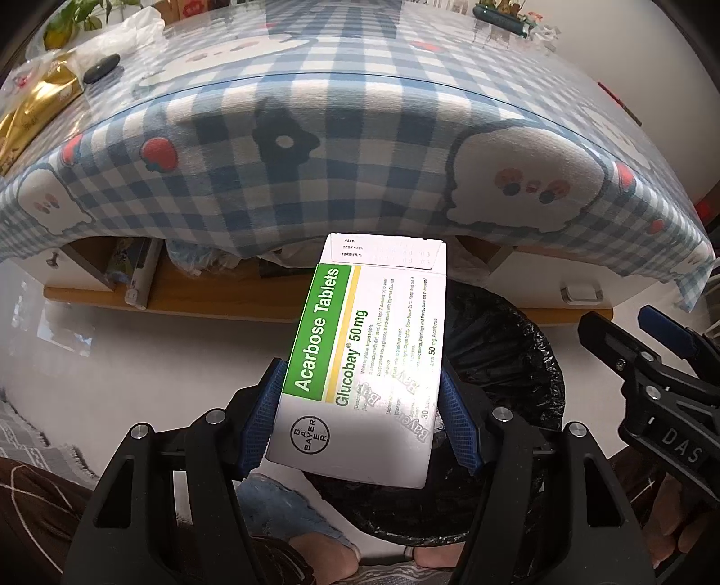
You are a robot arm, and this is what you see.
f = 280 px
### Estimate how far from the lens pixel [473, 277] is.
around 288 mm

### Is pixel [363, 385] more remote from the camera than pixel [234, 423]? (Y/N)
Y

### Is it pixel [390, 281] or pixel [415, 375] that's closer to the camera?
pixel [415, 375]

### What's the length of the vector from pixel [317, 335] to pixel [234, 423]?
around 50 mm

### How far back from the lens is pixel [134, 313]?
around 502 mm

